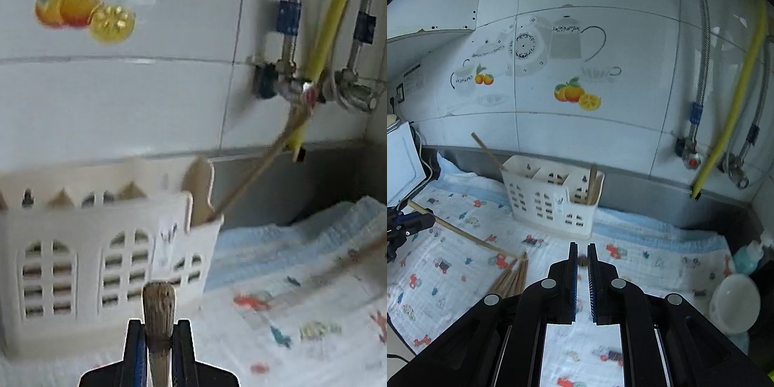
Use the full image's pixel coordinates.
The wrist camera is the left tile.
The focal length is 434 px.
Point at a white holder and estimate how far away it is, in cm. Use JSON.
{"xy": [98, 262], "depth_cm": 31.5}
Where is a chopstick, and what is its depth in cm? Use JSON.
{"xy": [159, 316], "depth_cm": 12.0}
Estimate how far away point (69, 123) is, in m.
0.40
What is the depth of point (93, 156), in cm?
43.4
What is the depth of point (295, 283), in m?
0.48
